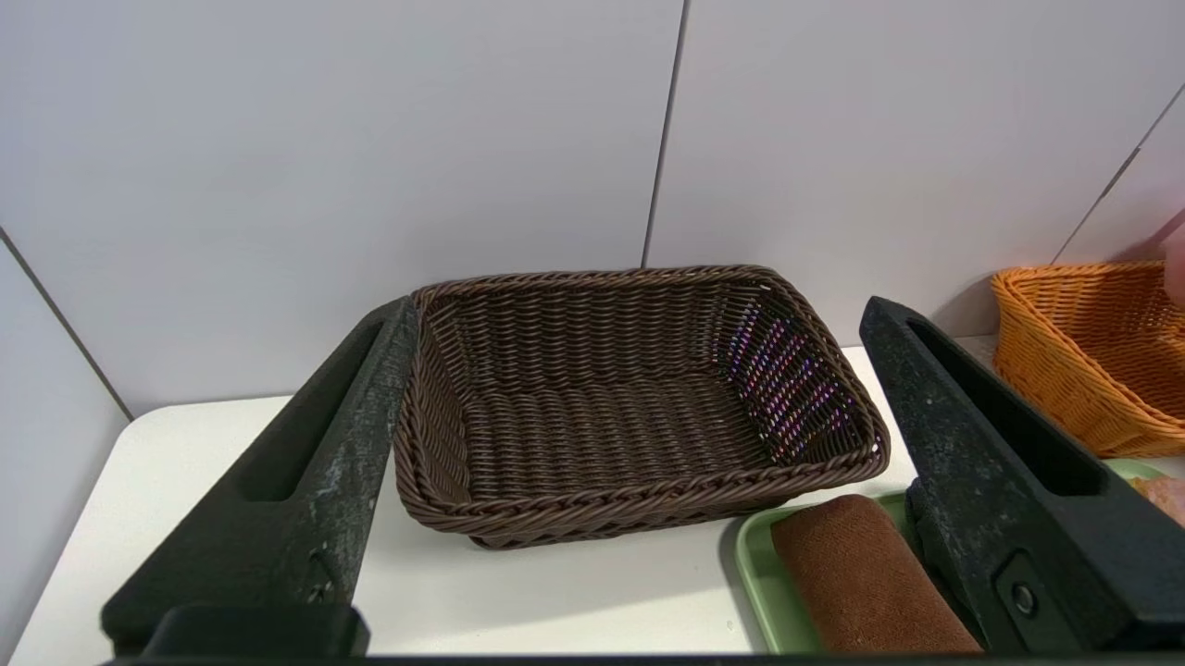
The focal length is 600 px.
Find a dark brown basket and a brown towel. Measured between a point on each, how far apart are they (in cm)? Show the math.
Dark brown basket: pixel (635, 400), depth ≈ 49.4 cm
Brown towel: pixel (874, 602), depth ≈ 33.2 cm
Difference across the image ≈ 15.3 cm
Depth difference = 49.4 - 33.2 = 16.2 cm
Total distance = √(difference across the image² + depth difference²) = √(15.3² + 16.2²) = 22.3 cm
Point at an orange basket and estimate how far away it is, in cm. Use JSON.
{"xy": [1092, 322], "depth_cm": 60.2}
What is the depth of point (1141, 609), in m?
0.061
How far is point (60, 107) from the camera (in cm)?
32.0
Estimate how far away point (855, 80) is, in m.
0.397
